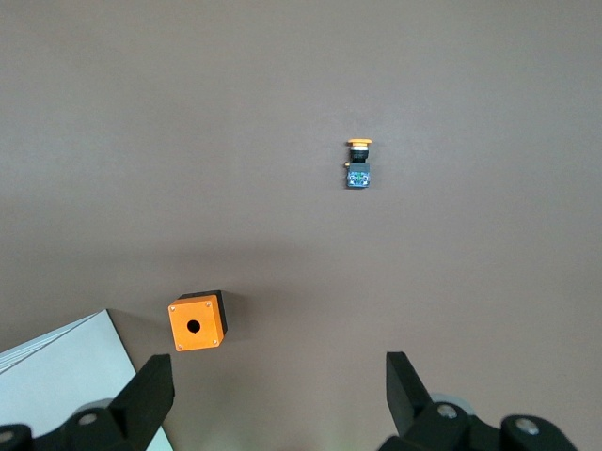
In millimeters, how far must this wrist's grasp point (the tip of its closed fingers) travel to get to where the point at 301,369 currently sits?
528

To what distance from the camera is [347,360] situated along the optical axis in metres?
0.649

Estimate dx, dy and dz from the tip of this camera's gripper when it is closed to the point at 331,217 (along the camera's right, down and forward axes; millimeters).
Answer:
(59, -76, 455)

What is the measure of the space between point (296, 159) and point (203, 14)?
0.908 feet

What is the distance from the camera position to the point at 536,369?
2.102ft

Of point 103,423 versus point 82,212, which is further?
point 82,212

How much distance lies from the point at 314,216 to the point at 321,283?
0.117 meters

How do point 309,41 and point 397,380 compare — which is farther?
point 309,41

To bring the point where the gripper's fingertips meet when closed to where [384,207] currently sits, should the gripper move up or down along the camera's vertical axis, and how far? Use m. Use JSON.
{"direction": "up", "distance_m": 0.093}

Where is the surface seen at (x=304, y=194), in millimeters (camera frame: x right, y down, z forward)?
(2, -54, 616)

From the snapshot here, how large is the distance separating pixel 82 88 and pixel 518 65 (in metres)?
0.718

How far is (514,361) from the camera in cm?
64.0

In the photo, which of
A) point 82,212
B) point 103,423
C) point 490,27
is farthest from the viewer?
point 82,212

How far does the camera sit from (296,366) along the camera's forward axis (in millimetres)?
653

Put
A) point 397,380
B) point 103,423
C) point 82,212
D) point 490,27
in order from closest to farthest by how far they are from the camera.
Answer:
point 103,423, point 397,380, point 490,27, point 82,212

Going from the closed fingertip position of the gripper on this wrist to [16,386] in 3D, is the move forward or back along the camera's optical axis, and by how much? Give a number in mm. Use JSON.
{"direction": "forward", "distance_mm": 261}

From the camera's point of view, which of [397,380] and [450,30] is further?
[450,30]

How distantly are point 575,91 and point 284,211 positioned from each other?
511 millimetres

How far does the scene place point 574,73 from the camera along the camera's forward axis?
0.580 metres

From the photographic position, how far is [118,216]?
2.063 feet

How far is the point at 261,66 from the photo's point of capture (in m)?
0.592

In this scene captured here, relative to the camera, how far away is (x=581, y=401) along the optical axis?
0.646 metres

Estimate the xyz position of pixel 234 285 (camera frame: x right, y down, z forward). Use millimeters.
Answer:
(-120, 102, 637)

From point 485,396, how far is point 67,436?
722 millimetres

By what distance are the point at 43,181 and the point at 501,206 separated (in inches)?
30.88

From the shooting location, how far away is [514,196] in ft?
1.989

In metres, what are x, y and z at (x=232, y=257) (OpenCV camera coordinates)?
(-0.122, 0.054, 0.632)
